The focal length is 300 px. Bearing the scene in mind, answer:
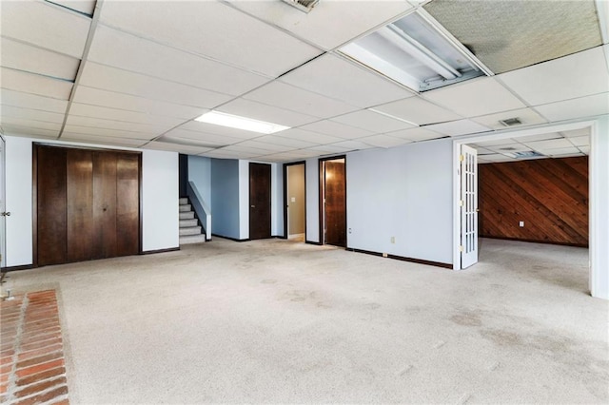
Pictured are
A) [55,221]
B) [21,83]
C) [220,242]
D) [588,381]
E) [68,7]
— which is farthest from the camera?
[220,242]

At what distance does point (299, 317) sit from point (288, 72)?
2198 millimetres

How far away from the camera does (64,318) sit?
2881mm

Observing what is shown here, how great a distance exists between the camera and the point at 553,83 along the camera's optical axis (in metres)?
2.52

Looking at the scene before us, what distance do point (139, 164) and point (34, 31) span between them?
4495 mm

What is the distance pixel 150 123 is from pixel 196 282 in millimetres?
2172

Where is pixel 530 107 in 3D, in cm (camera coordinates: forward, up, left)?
(319, 100, -239)

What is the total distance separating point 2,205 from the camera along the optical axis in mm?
4340

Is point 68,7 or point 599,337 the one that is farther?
point 599,337

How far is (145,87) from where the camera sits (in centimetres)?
262

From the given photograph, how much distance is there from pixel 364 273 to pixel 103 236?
4801 millimetres

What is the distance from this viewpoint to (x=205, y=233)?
7.95m

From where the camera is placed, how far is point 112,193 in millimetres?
5664

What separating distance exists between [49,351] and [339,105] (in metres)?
3.23

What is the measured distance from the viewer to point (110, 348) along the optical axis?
91.6 inches

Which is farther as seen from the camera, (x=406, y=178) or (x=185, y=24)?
(x=406, y=178)

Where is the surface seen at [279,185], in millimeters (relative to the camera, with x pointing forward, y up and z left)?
(8578, 474, 718)

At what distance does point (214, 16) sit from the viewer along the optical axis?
63.1 inches

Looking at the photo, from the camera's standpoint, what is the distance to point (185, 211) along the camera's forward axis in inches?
342

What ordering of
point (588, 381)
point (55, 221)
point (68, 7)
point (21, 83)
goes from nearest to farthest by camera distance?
1. point (68, 7)
2. point (588, 381)
3. point (21, 83)
4. point (55, 221)

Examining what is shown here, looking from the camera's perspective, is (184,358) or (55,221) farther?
(55,221)

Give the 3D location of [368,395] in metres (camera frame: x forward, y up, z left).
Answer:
(1.78, -1.14, -0.38)

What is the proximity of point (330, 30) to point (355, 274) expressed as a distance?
3523mm
